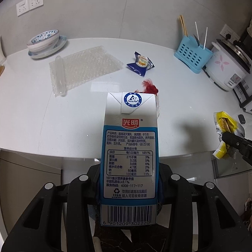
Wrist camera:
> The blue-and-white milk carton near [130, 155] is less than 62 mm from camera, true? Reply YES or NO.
NO
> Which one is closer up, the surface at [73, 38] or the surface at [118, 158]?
surface at [118, 158]
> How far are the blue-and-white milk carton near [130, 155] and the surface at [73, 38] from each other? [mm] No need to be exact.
640
